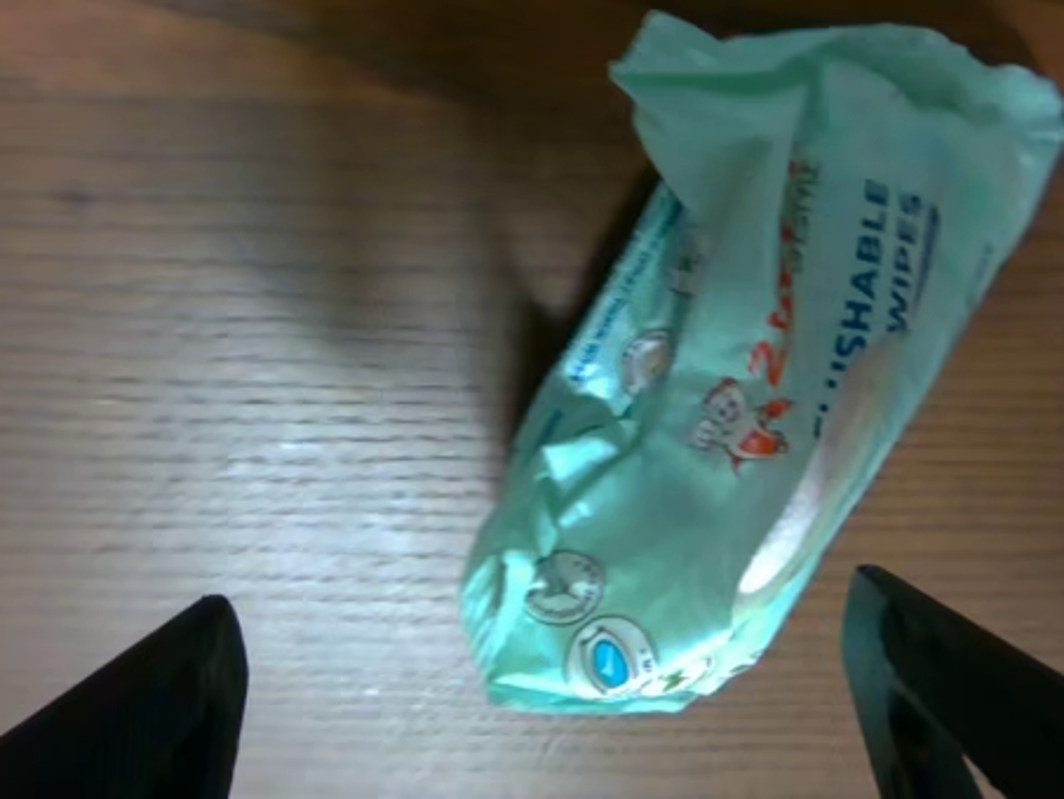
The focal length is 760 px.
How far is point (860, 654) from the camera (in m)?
0.091
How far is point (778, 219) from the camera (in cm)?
9.7
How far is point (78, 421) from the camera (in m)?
0.134
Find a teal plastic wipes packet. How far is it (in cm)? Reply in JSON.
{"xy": [853, 151], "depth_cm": 9.5}
